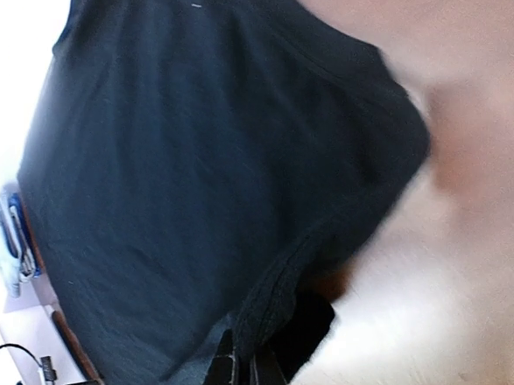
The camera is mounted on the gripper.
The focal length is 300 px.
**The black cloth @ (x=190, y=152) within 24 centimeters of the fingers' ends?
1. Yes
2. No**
1

